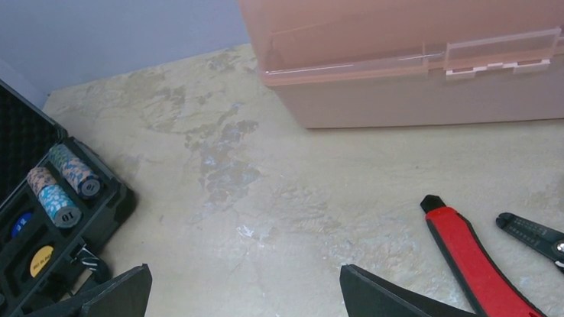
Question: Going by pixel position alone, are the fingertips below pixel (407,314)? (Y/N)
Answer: N

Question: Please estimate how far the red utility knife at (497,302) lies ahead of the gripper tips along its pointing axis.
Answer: about 4.7 cm

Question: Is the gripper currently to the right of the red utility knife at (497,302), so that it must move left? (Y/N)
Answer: N

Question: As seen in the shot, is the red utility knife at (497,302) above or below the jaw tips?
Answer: below

